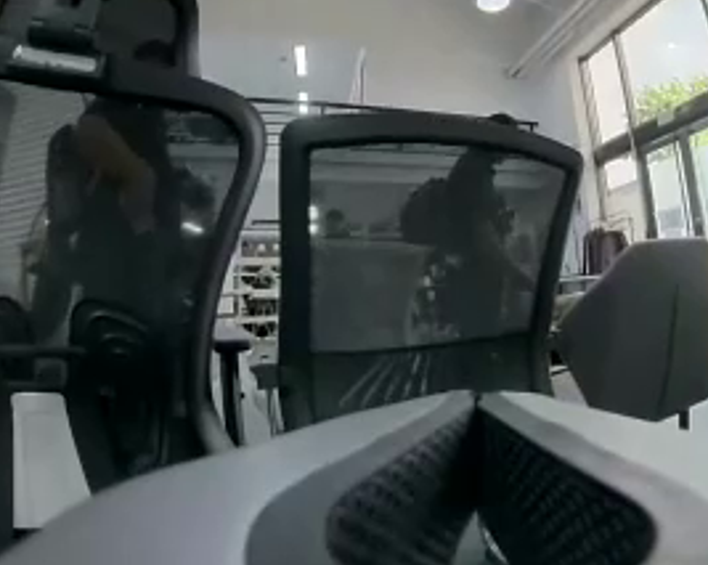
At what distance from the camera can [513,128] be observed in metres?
0.513

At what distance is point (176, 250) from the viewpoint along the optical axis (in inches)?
20.76

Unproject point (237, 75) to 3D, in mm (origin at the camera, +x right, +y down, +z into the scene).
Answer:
(-1836, -2908, 5465)

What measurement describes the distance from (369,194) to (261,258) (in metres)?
4.463

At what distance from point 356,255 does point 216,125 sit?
25.1cm

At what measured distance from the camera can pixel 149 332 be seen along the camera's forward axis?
546 mm

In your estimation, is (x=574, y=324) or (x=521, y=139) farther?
(x=574, y=324)

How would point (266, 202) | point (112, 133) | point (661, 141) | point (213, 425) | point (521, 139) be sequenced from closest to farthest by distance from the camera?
point (112, 133) → point (521, 139) → point (213, 425) → point (661, 141) → point (266, 202)

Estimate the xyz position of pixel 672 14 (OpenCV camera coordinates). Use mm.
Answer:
(3805, -3294, 3149)

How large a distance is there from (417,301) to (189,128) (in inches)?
15.34

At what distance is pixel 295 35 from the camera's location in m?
5.331

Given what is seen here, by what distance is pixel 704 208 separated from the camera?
3.356m

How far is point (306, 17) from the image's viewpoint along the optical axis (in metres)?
5.248

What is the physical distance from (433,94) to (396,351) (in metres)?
6.139

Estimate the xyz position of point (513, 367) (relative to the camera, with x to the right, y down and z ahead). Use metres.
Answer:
(0.275, 0.160, 0.679)

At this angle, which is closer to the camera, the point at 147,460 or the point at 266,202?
the point at 147,460

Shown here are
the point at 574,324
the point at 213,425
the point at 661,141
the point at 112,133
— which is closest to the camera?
the point at 112,133

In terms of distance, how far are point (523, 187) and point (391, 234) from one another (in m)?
0.220

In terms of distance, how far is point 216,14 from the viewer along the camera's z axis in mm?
5056

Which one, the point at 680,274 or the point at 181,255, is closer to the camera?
the point at 181,255

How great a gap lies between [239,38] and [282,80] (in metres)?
0.883

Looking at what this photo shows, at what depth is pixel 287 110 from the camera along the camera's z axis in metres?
5.589

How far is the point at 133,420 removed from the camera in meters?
0.557
